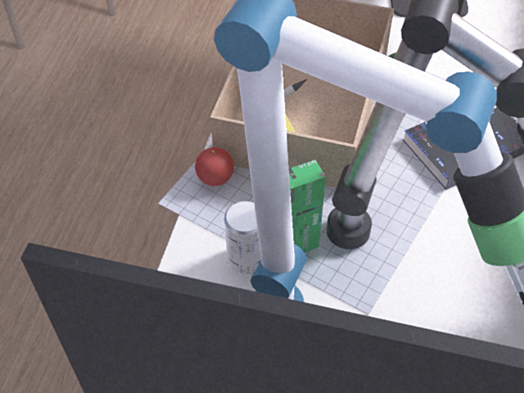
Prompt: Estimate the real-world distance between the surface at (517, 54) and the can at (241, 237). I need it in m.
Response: 0.49

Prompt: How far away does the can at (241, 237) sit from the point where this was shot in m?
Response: 1.19

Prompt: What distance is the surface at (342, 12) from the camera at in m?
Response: 1.55

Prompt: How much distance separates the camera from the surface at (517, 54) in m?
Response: 0.93

